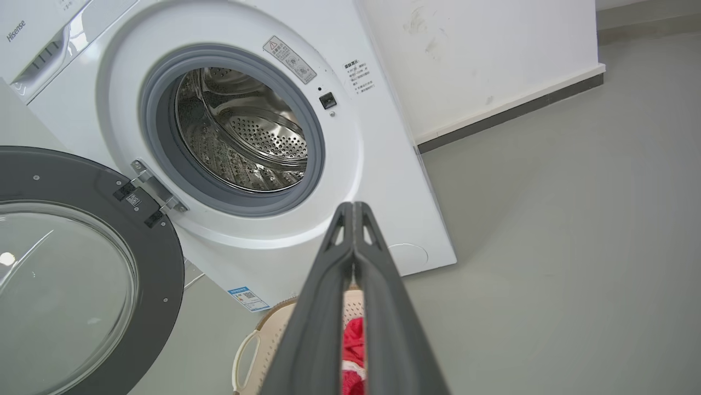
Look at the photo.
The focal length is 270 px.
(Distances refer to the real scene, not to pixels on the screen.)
How far is it from the spot at [86, 102] over to the spot at [614, 153]?
around 1191 millimeters
How far is it from the spot at [633, 186] over to the spot at [464, 133]?
around 541 millimeters
How far is it from the spot at [471, 57] over to the spot at [518, 75]?
around 182 millimeters
Check which of the spot at [614, 153] and the spot at [152, 354] is farther from the camera.
the spot at [614, 153]
If I'm looking through this camera, how far away is the spot at [86, 102]?
around 455 millimeters
For the spot at [633, 186] and the spot at [464, 133], whose distance to the camera is larger?
the spot at [464, 133]
Judge whether the spot at [518, 75] lies more than 2000 millimeters away from the camera. Return a boolean.
false
